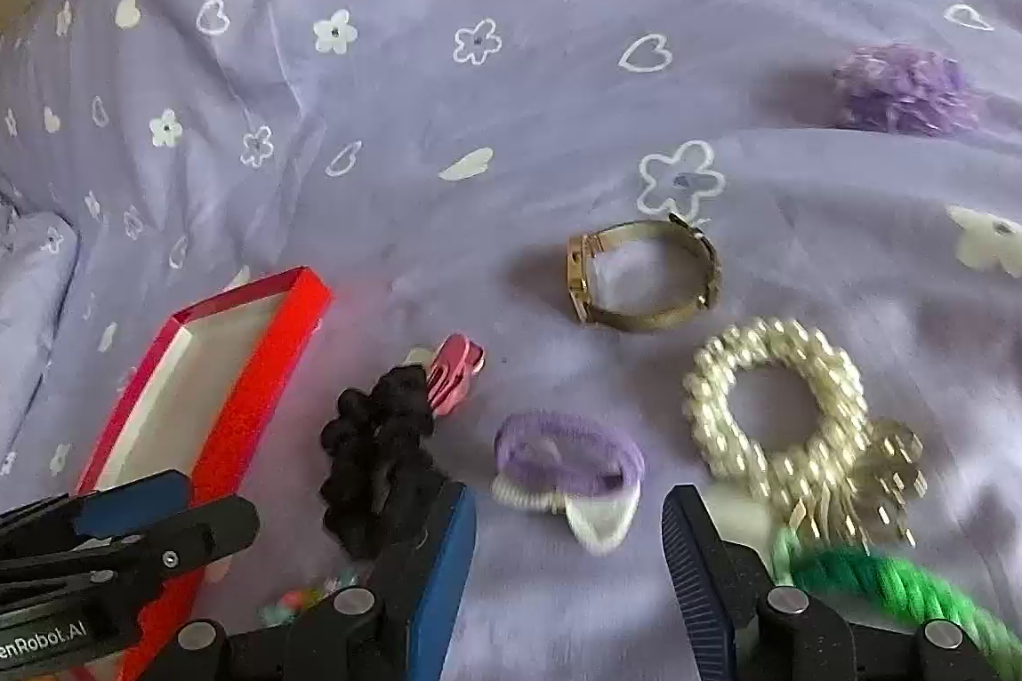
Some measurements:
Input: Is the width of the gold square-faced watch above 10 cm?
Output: no
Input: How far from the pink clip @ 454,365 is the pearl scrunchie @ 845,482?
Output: Straight line: 14.9 cm.
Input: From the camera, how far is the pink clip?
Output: Roughly 21.6 cm from the viewpoint.
